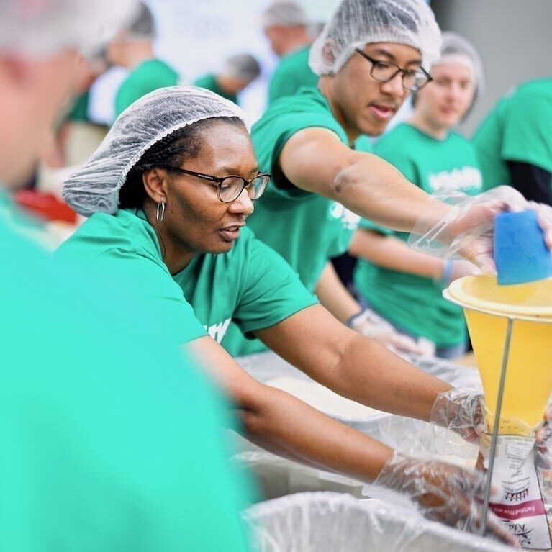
Please report the distance between the lens and the black-framed eyeglasses at <231, 183>. Use metres. A rough figure will do.
Answer: around 1.7 metres
what is distance between the green t-shirt at <293, 205> and the person wearing cap at <236, 278>
Use metres. A rough figure will do.
Answer: around 0.3 metres
which of the clear plastic glove at <442, 494> and the person wearing cap at <236, 278> does the camera see from farther away
Answer: the person wearing cap
Give the 3D distance separating the clear plastic glove at <442, 494> and the black-framed eyeglasses at <231, 183>. Use metres. A rough figure will do.
Answer: around 0.5 metres
